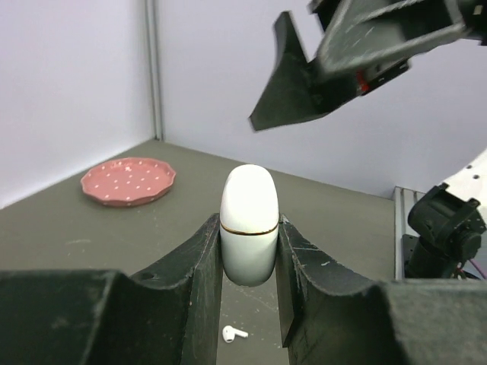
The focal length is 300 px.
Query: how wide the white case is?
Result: 2.1 centimeters.
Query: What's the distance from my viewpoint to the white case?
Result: 10.4 centimeters.
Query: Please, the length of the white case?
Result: 4.7 centimeters.
